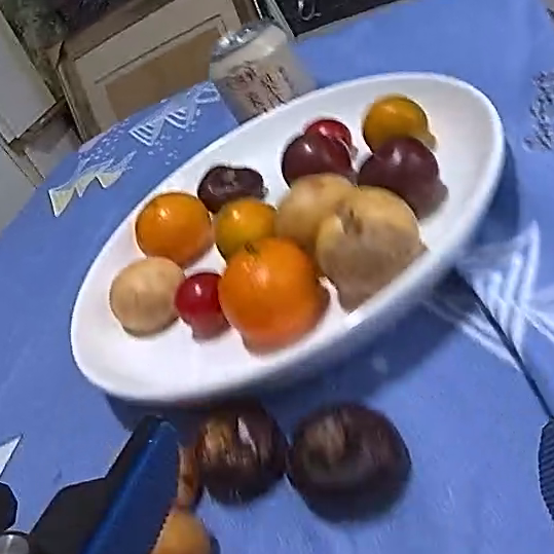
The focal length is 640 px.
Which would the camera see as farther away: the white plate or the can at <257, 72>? The can.
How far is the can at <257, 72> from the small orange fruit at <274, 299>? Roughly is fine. 22 cm.
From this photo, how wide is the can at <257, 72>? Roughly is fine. 6 cm.
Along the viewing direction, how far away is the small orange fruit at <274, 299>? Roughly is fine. 27 cm.
